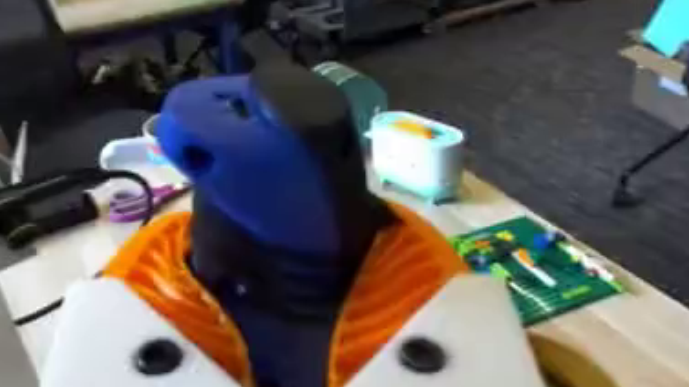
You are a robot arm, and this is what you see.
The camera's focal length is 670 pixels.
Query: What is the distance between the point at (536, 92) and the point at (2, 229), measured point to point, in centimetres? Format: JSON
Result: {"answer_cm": 355.2}
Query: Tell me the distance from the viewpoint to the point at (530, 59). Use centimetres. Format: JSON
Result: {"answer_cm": 409.2}
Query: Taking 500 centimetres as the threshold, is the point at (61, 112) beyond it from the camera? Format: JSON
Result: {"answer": false}
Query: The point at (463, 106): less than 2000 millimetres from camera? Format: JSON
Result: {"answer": false}
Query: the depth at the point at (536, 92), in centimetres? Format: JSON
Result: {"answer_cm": 364.8}
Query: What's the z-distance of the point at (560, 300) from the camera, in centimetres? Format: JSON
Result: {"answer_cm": 77.4}
